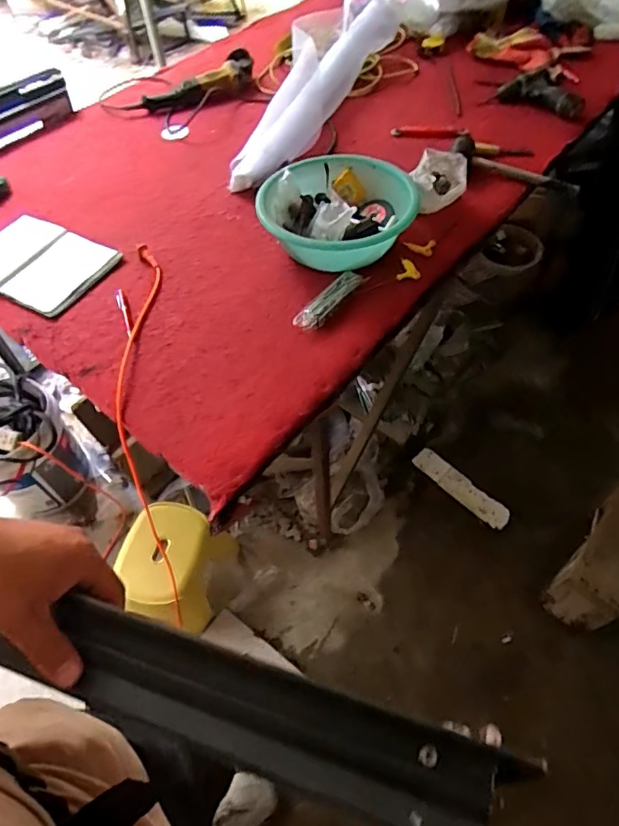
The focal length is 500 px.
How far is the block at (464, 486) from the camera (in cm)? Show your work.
Edge pixels: (416, 455), (506, 525)
Actual size ≈ 37.4 cm
Size in the image = √((506 - 416)² + (525 - 455)²) = 114 px
Depth = focal length · actual size / size in the image = 500 · 37.4 / 114 = 164.0 cm
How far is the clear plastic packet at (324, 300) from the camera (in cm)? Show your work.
Edge pixels: (300, 328), (356, 273)
Actual size ≈ 15.0 cm
Size in the image = √((356 - 300)² + (328 - 273)²) = 78 px
Depth = focal length · actual size / size in the image = 500 · 15.0 / 78 = 96.2 cm
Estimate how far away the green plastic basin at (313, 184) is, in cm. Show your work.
Edge pixels: (254, 209), (420, 209)
Actual size ≈ 34.4 cm
Size in the image = 420 - 254 = 166 px
Depth = focal length · actual size / size in the image = 500 · 34.4 / 166 = 103.6 cm
